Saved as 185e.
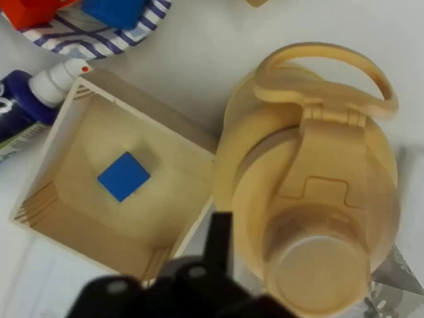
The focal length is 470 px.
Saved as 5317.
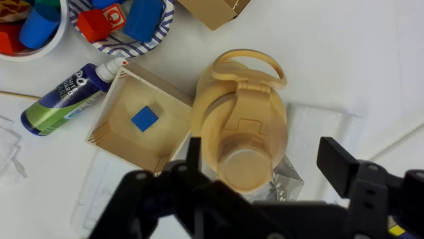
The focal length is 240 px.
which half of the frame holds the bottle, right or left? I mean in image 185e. Left
